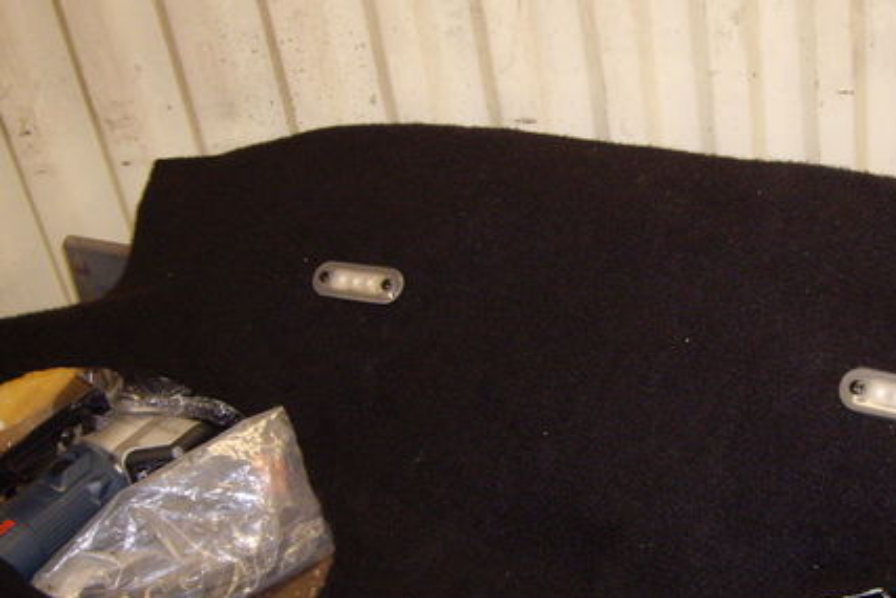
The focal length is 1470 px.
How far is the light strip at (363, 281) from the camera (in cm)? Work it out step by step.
Endpoints: (312, 278), (403, 288)
True span ≈ 7.1 cm
Apparent span = sqrt((403 - 312)^2 + (288 - 278)^2) = 92 px
Distance from the camera = focal length * true span / apparent span = 1470 * 7.1 / 92 = 113.4 cm
